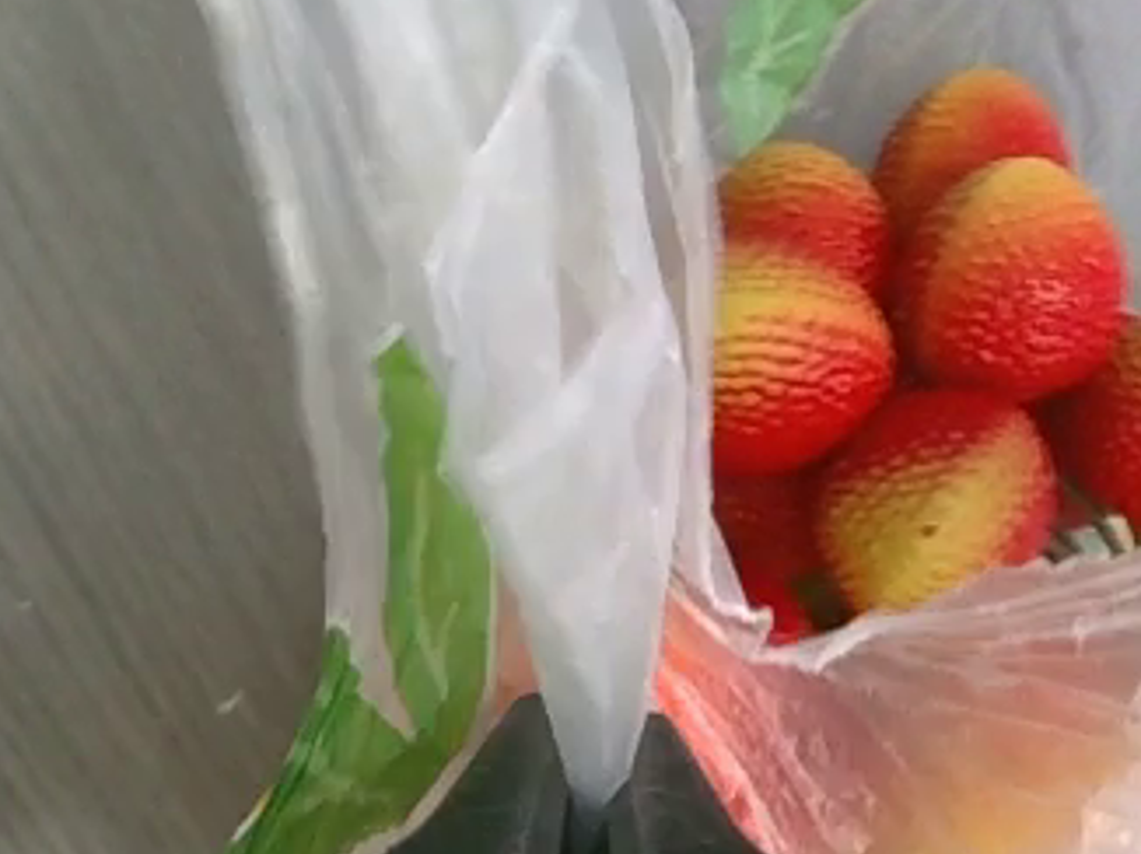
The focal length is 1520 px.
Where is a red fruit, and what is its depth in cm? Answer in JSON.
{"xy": [1009, 295], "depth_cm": 23.0}
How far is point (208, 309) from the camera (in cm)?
21.9
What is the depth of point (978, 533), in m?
0.217
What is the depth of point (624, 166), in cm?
13.8
